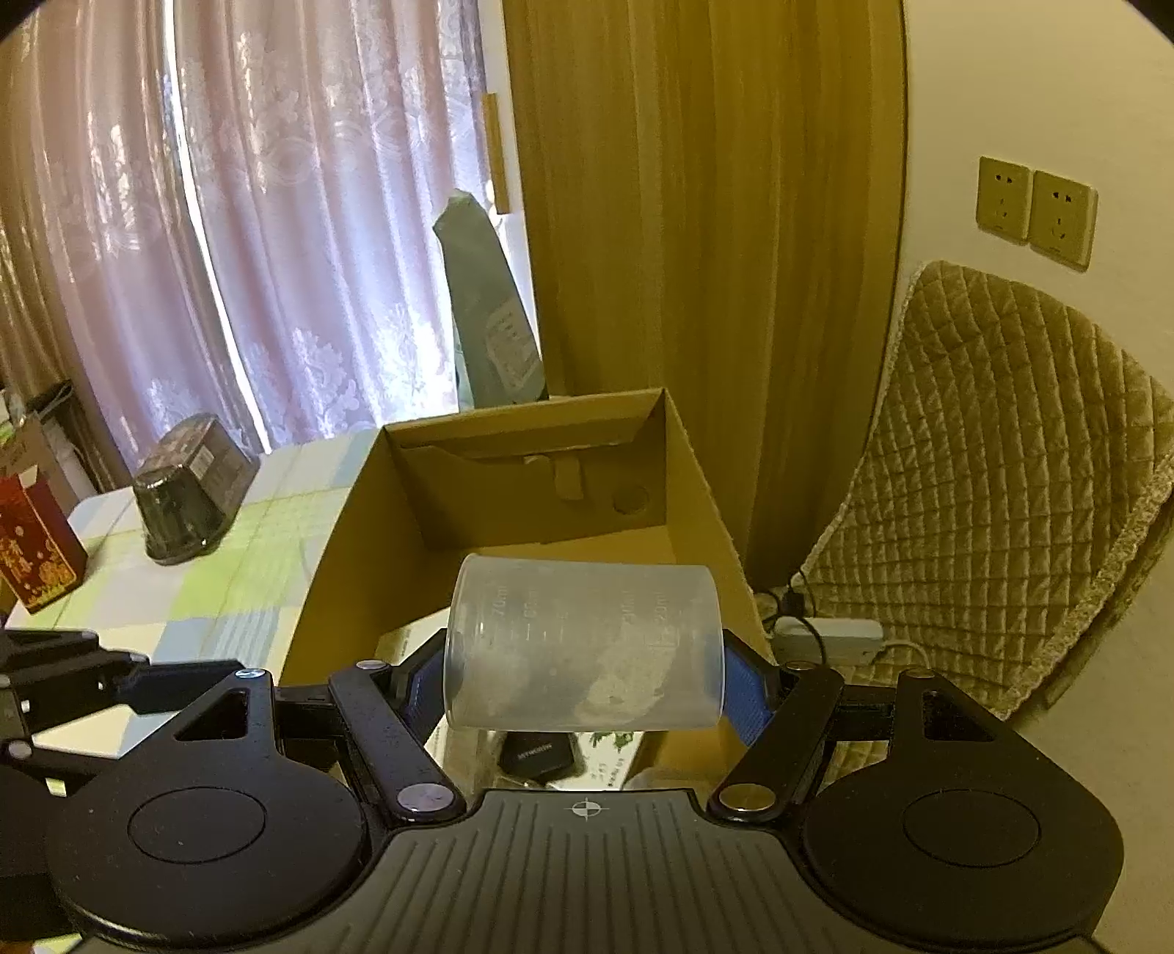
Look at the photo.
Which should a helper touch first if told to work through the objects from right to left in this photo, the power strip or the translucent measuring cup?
the power strip

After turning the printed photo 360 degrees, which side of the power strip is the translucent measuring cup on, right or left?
left

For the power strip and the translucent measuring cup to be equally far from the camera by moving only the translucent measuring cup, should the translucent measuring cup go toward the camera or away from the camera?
away from the camera

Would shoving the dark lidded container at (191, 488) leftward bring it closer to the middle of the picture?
no

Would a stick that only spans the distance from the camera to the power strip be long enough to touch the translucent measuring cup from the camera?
yes

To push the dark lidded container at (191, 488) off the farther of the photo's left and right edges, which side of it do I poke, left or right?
left

